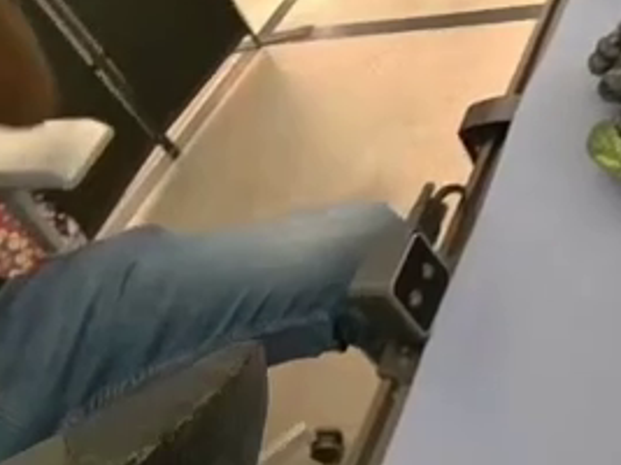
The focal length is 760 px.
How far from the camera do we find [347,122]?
2102mm

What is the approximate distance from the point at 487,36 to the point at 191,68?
3.216ft

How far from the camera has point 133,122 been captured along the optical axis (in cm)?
233.9

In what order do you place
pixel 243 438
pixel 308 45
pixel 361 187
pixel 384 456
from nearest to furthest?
pixel 243 438, pixel 384 456, pixel 361 187, pixel 308 45

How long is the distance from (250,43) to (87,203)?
859 mm

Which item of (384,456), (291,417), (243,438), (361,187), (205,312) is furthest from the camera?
(361,187)

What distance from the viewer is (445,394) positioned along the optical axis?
0.363 metres

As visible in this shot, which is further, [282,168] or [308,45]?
[308,45]

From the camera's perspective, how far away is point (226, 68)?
8.621 ft

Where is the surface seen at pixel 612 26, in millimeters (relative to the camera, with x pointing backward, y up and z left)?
(-484, 140, -204)

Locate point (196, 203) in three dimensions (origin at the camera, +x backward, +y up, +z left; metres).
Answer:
(-2.186, 0.081, 0.308)

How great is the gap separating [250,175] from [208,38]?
0.654 metres

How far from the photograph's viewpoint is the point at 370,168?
1.907 m

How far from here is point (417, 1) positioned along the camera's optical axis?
2.362m

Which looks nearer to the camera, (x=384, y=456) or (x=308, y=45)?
(x=384, y=456)

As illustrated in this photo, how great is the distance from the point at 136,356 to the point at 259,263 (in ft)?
0.555

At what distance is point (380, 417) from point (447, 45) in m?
1.880

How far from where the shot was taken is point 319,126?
2.149 metres

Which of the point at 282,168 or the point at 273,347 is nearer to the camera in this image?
the point at 273,347

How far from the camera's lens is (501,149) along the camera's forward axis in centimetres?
45.7

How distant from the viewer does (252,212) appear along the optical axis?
203.0cm

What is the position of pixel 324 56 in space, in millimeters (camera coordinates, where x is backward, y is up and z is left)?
(-2396, 552, -51)

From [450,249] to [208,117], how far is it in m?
2.147
